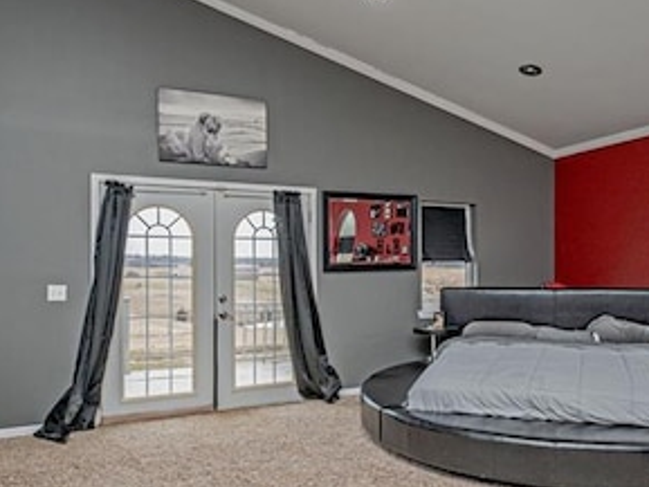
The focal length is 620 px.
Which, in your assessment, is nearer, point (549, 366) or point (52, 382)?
point (549, 366)

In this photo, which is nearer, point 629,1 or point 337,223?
point 629,1

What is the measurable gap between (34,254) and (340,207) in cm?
257

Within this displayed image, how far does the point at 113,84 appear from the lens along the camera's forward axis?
5.30m

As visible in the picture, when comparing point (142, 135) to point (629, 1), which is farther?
point (142, 135)

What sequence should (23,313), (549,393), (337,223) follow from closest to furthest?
(549,393) → (23,313) → (337,223)

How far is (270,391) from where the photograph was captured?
18.6 ft

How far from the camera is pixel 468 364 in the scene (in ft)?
13.4

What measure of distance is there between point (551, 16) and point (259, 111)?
2.62m

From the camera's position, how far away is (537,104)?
19.4 feet

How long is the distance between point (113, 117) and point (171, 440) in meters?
2.60

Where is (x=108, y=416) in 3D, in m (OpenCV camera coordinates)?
(-1.70, 1.40, 5.17)

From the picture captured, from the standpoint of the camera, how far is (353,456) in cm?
403

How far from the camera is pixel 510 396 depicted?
3637mm

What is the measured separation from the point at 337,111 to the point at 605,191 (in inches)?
116

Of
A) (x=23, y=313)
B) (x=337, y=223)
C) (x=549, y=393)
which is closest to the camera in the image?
(x=549, y=393)

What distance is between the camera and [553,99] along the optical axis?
5721 mm

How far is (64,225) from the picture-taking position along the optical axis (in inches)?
202

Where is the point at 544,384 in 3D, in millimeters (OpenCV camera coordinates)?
(1352, 865, 3618)

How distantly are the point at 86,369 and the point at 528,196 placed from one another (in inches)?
190

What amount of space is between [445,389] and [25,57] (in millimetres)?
4003

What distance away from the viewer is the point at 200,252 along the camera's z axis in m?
5.46

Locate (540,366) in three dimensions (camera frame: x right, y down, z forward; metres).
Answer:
(1.41, 0.80, 3.85)
